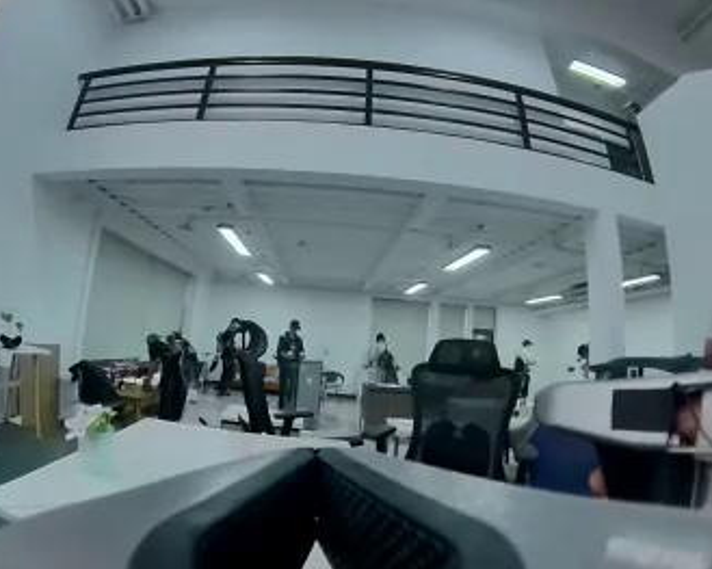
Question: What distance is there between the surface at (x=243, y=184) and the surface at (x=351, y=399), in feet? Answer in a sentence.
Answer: The straight-line distance between the surface at (x=243, y=184) and the surface at (x=351, y=399) is 13.2 ft.

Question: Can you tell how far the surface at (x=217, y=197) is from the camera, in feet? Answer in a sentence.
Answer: The image puts the surface at (x=217, y=197) at a depth of 10.8 ft.

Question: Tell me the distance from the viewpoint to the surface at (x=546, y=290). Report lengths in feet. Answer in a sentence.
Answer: The surface at (x=546, y=290) sits 18.5 ft from the camera.

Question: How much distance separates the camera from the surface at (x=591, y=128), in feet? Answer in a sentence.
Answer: The z-distance from the camera to the surface at (x=591, y=128) is 9.6 ft.

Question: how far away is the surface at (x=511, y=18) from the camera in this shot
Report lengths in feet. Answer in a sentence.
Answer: Measured from the camera, the surface at (x=511, y=18) is 9.9 ft away.

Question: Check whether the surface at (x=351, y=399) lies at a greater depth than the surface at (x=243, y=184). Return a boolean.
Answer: true

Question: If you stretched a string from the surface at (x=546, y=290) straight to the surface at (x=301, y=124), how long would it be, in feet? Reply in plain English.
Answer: Straight-line distance, the surface at (x=546, y=290) to the surface at (x=301, y=124): 17.1 ft.

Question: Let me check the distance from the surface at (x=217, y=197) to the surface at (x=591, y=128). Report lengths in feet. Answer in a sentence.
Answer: The straight-line distance between the surface at (x=217, y=197) and the surface at (x=591, y=128) is 13.3 ft.

